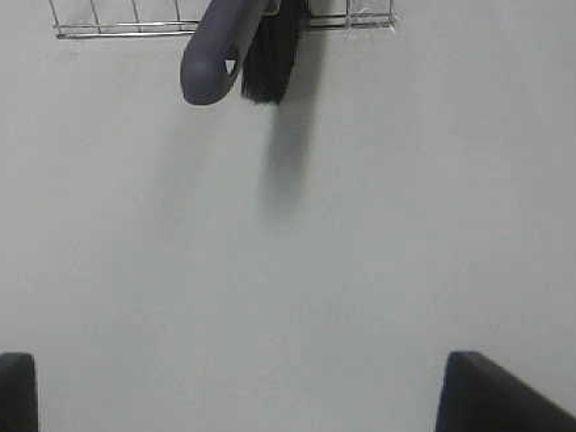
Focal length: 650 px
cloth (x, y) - no cloth in this image
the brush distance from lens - 14 in
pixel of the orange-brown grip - not in this picture
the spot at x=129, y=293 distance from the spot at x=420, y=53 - 12 in
